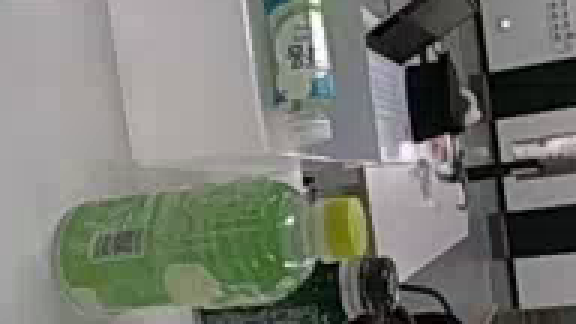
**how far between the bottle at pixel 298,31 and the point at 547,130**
8.1 m

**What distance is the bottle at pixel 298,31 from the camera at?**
0.6 m

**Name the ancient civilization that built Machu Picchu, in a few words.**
the Inca

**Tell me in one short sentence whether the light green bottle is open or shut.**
The light green bottle is shut with its cap on.

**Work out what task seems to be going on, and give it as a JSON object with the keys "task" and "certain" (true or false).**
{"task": "possibly reaching for or handling a bottle", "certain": false}

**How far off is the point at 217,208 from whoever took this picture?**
0.3 m

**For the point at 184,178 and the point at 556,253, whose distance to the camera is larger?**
the point at 556,253

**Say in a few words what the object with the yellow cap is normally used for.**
holding liquid

